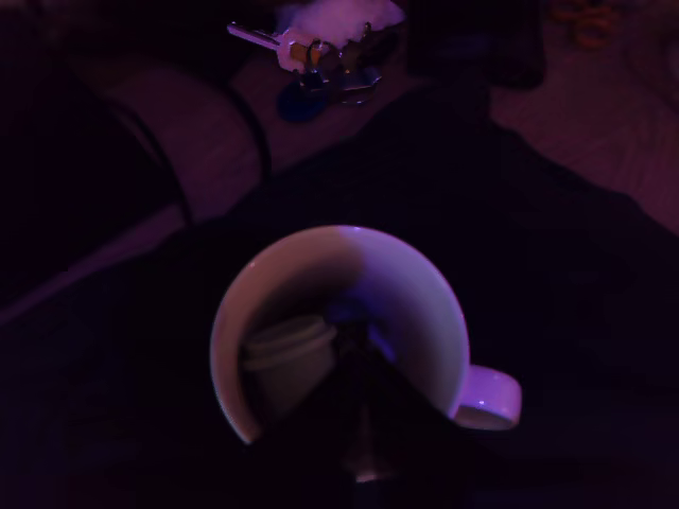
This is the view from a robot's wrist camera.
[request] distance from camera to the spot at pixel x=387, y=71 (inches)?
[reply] Roughly 12.3in.
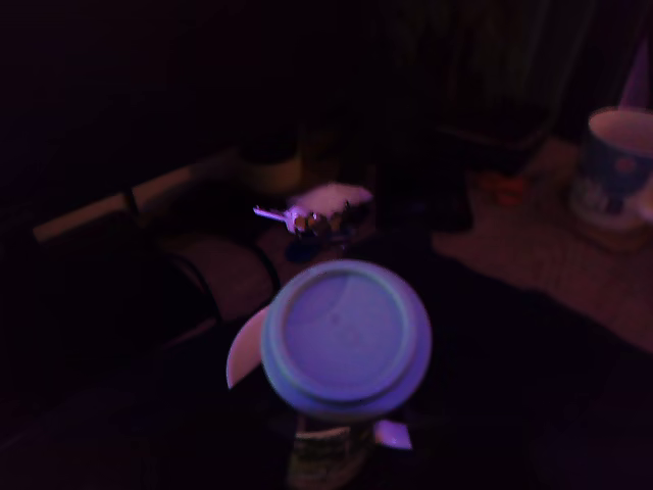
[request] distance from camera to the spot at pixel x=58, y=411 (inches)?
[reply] Roughly 10.3in.
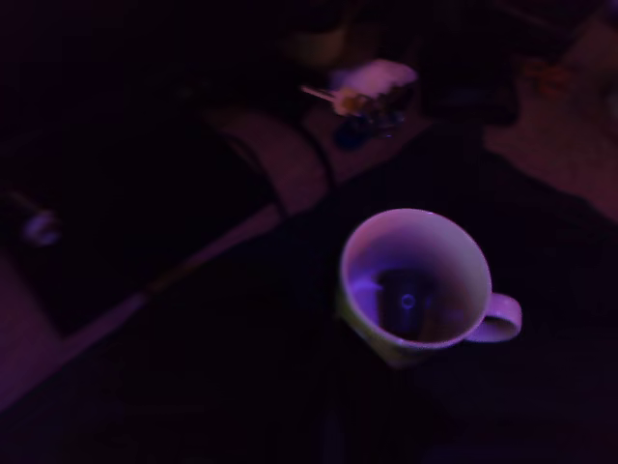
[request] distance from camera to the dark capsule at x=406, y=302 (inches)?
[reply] Roughly 10.8in.
